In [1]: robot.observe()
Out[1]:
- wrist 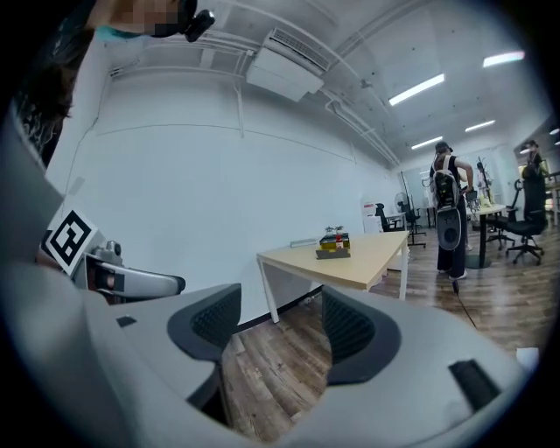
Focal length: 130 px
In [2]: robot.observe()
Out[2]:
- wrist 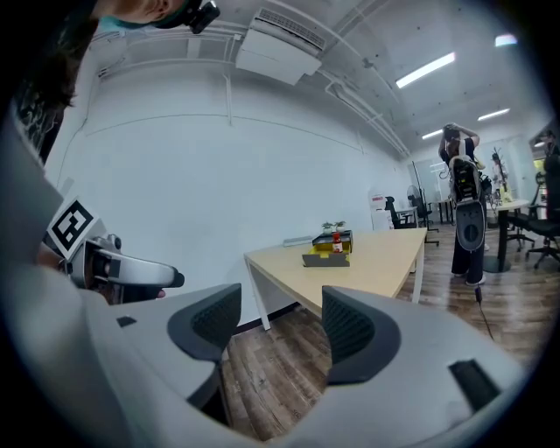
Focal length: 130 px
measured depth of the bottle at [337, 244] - 2 feet
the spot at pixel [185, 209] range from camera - 3 feet
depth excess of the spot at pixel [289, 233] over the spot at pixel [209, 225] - 1 foot
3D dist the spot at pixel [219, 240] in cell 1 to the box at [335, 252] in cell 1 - 3 feet
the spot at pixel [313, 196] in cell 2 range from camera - 5 feet
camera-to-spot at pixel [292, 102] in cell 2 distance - 5 feet
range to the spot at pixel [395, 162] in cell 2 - 13 feet
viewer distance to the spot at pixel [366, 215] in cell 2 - 7 feet
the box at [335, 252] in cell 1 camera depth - 2 feet
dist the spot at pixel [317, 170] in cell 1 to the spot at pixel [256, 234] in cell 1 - 5 feet
